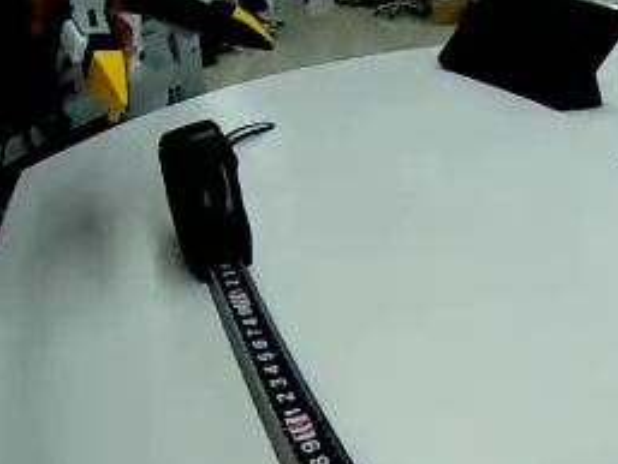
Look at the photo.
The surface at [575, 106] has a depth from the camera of 19.8 inches.
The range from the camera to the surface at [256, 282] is 12.4 inches.
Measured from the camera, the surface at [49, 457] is 9.1 inches away.
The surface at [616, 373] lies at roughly 8.3 inches from the camera.
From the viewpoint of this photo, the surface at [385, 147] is 18.0 inches away.
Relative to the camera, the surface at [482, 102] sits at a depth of 21.3 inches.
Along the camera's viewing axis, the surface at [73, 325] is 12.6 inches out.
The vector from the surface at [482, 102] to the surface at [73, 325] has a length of 18.1 inches.
